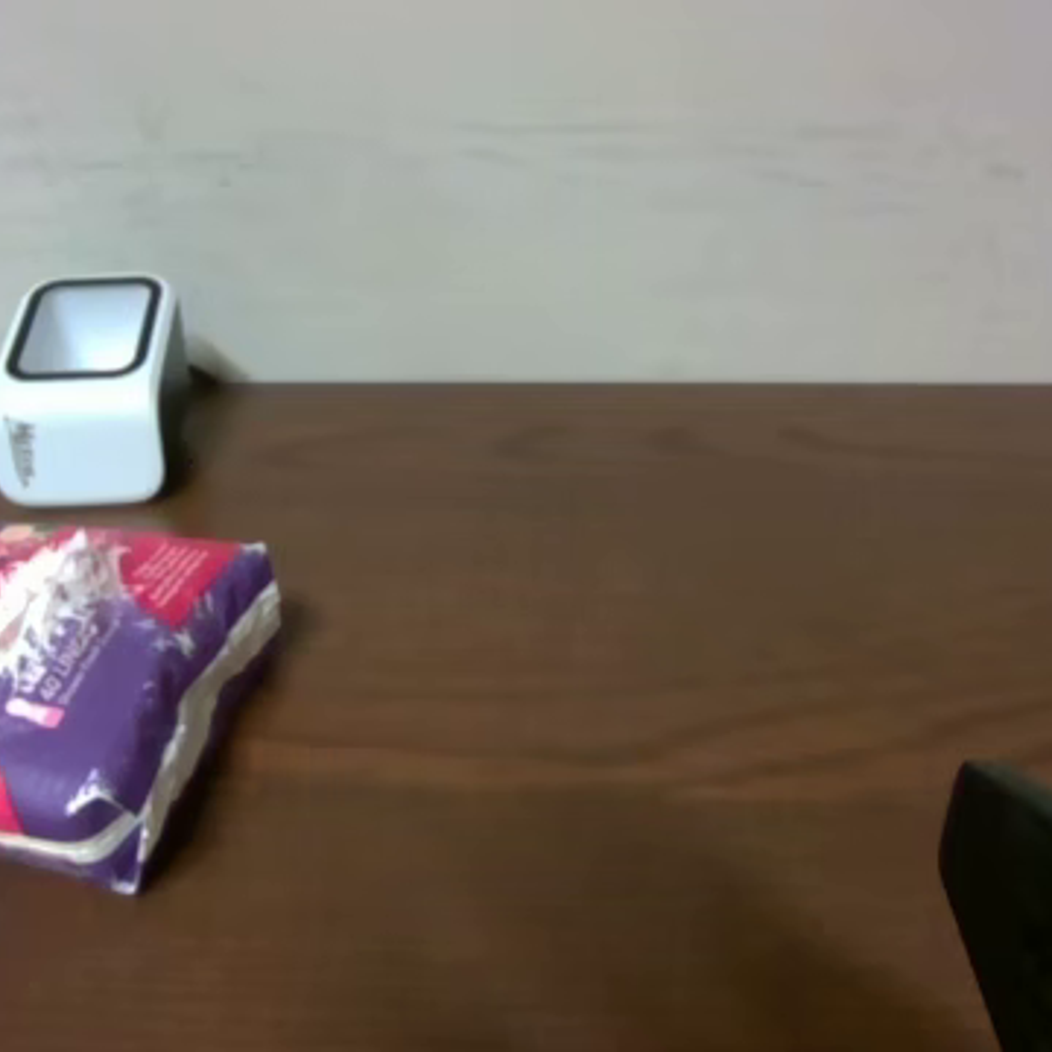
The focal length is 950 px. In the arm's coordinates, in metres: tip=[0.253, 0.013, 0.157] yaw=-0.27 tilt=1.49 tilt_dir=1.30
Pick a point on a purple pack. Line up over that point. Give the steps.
Purple pack: pixel (30, 691)
Going straight down, the gripper lands: below the image
Offset right in the image: about -0.124 m
Offset up in the image: about 0.152 m
Image right, in the arm's axes = (cos(yaw), sin(yaw)) = (cos(-0.27), sin(-0.27)) = (0.964, -0.267)
Image up, in the arm's axes = (-sin(yaw), cos(yaw)) = (0.267, 0.964)
Move = offset right * image right + offset up * image up = -0.124 * (0.964, -0.267) + 0.152 * (0.267, 0.964) = (-0.079, 0.180) m
Goal = tip + move = (0.253, 0.013) + (-0.079, 0.180) = (0.174, 0.193) m
Length of the move = sqrt((-0.079)^2 + 0.180^2) = 0.197 m
Lined up to begin with (within 0.02 m)? 0.197 >= 0.02, so no
